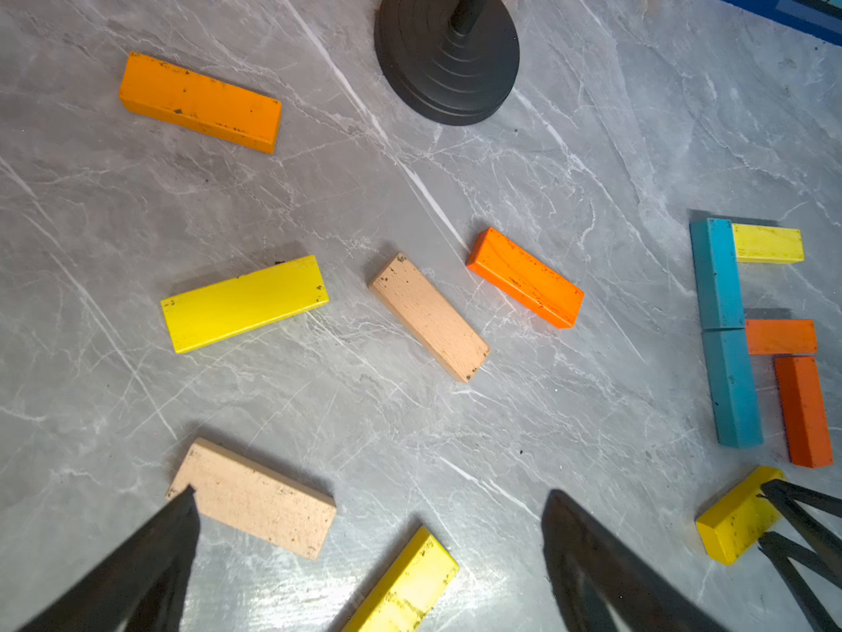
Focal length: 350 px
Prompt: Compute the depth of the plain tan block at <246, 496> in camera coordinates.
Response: approximately 19.4 cm

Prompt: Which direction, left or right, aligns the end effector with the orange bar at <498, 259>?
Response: right

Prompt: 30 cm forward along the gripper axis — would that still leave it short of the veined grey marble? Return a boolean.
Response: false

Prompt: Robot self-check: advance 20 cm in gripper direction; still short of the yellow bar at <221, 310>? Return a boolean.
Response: false

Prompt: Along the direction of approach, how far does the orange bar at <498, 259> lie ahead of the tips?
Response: approximately 17.6 cm

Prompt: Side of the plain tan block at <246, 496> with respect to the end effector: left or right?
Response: left

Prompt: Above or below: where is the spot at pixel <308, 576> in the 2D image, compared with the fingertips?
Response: below

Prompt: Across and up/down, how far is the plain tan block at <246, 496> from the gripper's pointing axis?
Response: left: 7.0 cm, then down: 8.5 cm

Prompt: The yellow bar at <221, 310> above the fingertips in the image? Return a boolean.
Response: true

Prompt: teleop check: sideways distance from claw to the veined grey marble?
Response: left: 17.5 cm

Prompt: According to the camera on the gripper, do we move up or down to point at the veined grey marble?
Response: up

